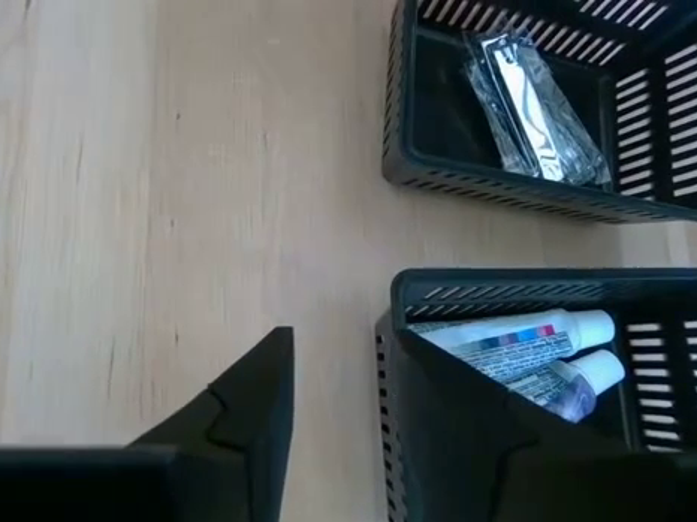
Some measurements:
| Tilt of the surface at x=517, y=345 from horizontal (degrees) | 15 |
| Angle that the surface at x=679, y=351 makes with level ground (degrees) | 78 |
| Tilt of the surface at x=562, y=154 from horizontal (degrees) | 3 |
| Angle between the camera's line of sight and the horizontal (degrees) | 68 |
